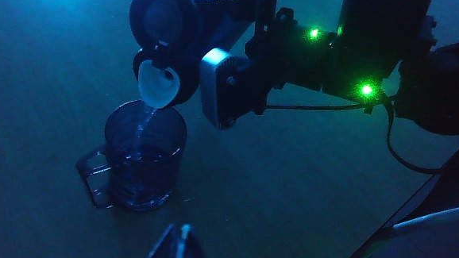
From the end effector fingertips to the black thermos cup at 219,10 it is 25.9 centimetres.
